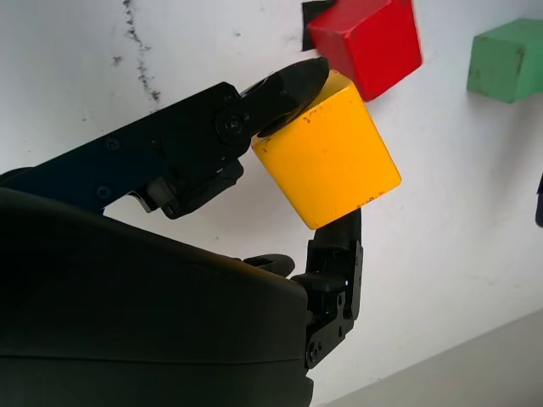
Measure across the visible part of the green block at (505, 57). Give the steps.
Real size ~ 6.3 cm
Opposite edges: (505, 25), (505, 102)
Size in pixels = 102 - 25 = 77 px
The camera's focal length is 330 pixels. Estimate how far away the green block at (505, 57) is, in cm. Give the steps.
Distance from the camera = focal length * real size / size in pixels = 330 * 6.3 / 77 = 27.0 cm
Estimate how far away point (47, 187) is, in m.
0.064
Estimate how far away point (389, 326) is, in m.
0.510
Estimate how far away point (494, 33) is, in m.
0.268
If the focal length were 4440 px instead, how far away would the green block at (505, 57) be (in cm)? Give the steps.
Distance from the camera = focal length * real size / size in pixels = 4440 * 6.3 / 77 = 363.3 cm
